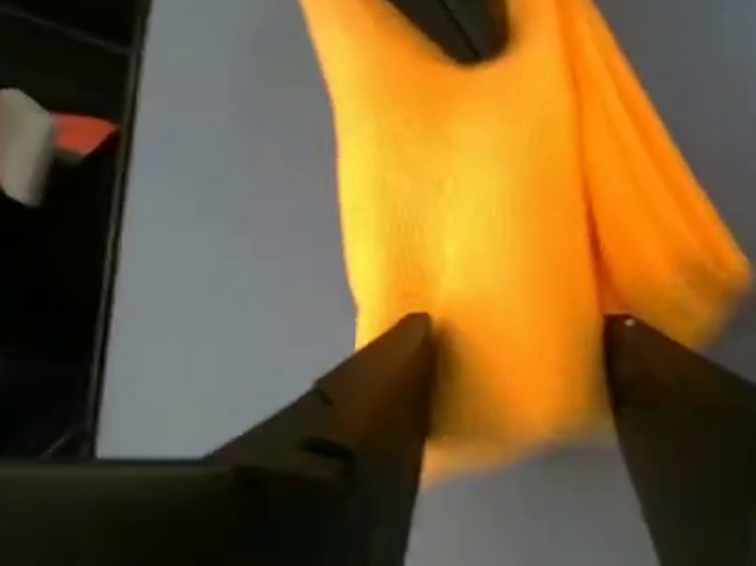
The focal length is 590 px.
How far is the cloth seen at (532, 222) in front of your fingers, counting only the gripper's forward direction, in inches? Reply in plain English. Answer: Projected onto the approach axis, the distance from the fingertips to the cloth seen at (532, 222) comes to 0.3 inches.
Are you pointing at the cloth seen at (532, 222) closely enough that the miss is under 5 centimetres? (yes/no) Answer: yes
